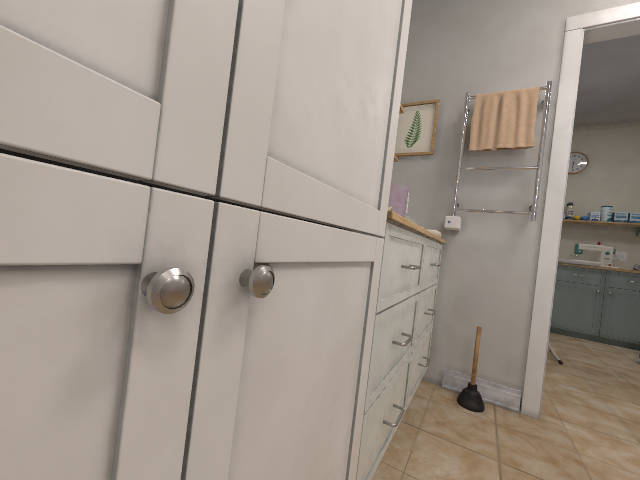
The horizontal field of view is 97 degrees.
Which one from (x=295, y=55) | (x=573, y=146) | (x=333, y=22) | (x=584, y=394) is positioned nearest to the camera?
(x=295, y=55)

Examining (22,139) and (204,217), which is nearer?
(22,139)

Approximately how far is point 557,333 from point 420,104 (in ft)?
11.329

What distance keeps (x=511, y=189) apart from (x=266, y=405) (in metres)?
1.779

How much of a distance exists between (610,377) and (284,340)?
3.109 m

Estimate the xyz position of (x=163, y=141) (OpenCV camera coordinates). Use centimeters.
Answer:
(-11.2, -7.0, 20.4)

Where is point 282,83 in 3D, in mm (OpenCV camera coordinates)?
(-42, -175, 319)

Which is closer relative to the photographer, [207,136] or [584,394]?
[207,136]

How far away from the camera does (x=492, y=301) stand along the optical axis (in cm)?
163.0

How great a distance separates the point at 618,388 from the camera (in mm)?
2028

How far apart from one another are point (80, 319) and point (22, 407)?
5.0cm

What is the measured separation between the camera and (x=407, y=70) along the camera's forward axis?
195.7cm

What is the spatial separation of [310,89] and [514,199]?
1.664 m

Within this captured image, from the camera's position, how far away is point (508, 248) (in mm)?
1609

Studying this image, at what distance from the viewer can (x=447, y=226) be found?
1661 mm

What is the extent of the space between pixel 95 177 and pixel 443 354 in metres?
1.942

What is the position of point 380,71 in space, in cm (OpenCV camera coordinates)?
(12.1, -33.6, 57.0)

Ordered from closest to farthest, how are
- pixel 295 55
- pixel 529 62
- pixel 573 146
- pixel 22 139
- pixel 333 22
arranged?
pixel 22 139, pixel 295 55, pixel 333 22, pixel 529 62, pixel 573 146

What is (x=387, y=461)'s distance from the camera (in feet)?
3.494

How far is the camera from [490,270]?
1.644 m

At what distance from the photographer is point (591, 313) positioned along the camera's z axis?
3323 mm

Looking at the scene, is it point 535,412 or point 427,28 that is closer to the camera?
point 535,412

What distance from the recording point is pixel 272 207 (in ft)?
1.033
